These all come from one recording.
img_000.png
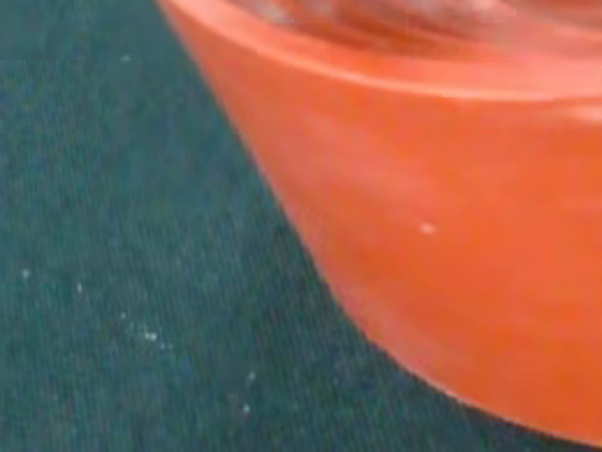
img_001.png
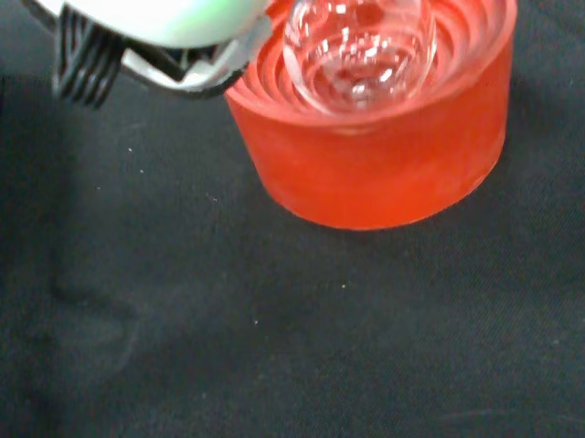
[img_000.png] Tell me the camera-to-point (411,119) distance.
9.4cm.
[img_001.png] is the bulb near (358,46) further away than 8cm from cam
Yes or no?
Yes.
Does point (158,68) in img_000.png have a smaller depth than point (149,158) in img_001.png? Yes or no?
Yes.
